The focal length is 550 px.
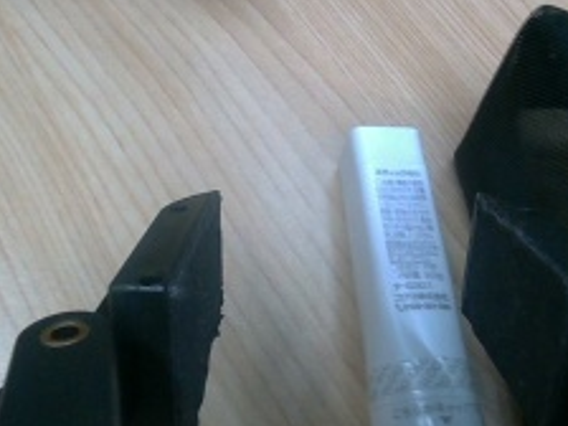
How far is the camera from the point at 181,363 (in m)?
0.075

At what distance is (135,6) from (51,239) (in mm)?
86

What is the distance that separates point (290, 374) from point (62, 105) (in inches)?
3.96

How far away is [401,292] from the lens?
4.91 inches

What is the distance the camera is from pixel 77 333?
0.069 m

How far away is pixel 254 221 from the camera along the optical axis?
0.500ft

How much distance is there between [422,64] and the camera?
188mm

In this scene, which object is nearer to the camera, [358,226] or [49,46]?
[358,226]

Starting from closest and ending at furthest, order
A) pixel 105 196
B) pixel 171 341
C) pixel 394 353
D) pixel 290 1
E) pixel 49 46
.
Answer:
pixel 171 341
pixel 394 353
pixel 105 196
pixel 49 46
pixel 290 1

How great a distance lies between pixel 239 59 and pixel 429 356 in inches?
4.35

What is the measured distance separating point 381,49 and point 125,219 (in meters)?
0.104

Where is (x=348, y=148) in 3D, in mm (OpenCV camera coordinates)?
(18, -18, 150)

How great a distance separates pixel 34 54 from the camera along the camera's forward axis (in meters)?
0.169

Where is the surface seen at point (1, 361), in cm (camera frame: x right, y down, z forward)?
(-6.5, 3.4, 12.8)

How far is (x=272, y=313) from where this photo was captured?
14.1 cm

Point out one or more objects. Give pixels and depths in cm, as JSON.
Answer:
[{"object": "white tube", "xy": [414, 328], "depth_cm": 12.0}]

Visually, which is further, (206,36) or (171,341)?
(206,36)

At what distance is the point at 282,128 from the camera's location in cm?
16.8
